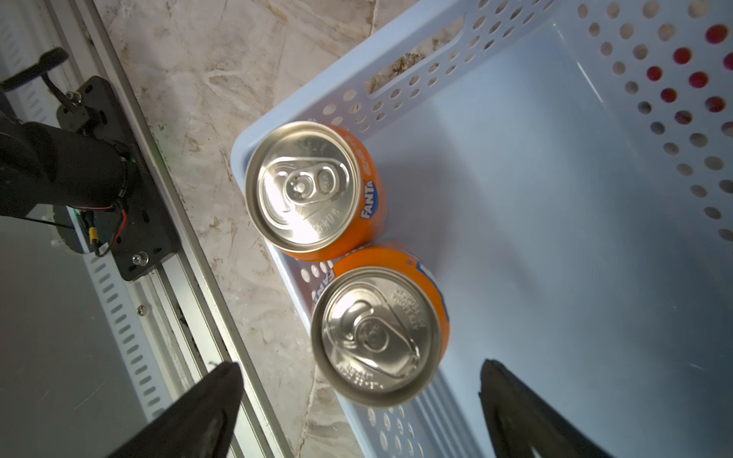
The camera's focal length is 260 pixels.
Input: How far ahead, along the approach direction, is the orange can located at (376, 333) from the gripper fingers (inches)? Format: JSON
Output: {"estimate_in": 0.6}
